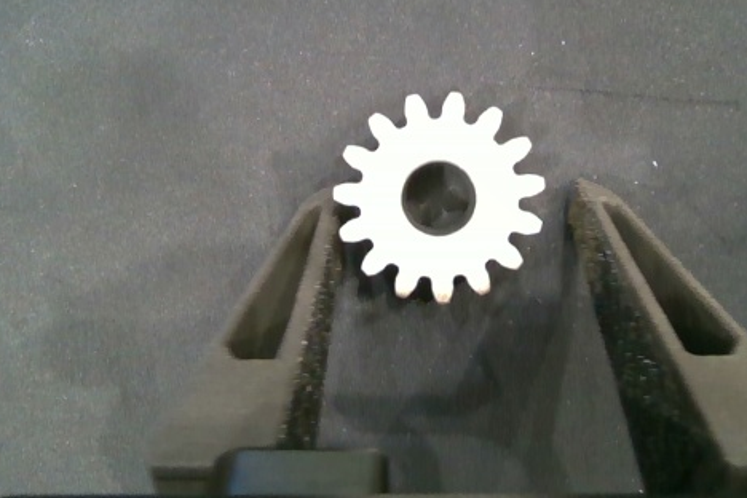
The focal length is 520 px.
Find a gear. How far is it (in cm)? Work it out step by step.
Pixel: (438, 141)
Edges: (334, 197), (521, 197)
Apparent size = 521 − 334 = 187 px
True size ≈ 3.7 cm
Depth = focal length × true size / apparent size = 520 × 3.7 / 187 = 10.3 cm
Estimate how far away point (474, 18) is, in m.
0.125
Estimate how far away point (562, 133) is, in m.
0.125
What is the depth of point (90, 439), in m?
0.137
